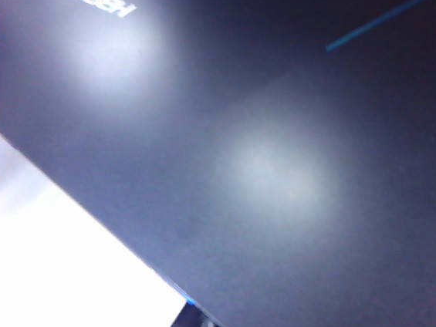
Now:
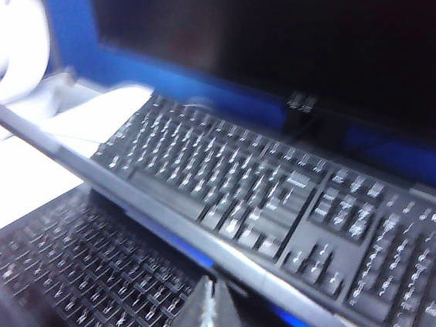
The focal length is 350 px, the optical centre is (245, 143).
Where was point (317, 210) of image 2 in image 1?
out of view
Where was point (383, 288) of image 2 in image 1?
out of view
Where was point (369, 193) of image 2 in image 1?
out of view
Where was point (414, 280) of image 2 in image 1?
out of view
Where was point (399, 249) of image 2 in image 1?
out of view
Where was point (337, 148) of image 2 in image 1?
out of view
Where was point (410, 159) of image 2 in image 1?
out of view
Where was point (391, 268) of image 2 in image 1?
out of view
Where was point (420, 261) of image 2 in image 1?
out of view
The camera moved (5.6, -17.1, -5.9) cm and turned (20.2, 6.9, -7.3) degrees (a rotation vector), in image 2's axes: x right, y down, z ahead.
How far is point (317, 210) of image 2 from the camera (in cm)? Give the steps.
Same point in image 1: out of view, so can't triangulate
Estimated depth ≈ 36.7 cm
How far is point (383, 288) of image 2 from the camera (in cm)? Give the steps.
Same point in image 1: out of view, so can't triangulate
Estimated depth ≈ 31.3 cm
